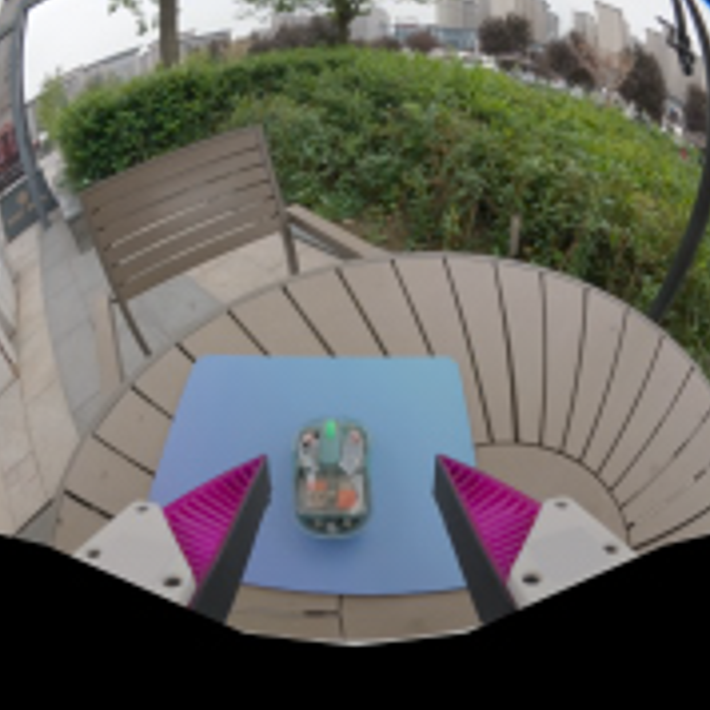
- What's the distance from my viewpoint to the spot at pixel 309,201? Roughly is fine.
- About 202 centimeters
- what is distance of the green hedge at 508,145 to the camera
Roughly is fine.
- About 138 centimeters
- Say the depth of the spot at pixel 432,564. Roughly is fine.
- About 21 centimeters
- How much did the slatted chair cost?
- I can't tell the chair's price from a photo.
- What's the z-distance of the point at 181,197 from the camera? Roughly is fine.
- About 67 centimeters
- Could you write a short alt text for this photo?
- A gripper reaches toward a see-through computer mouse on a blue mat, on a round slatted table outdoors.
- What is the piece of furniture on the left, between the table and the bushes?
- A brown slatted chair
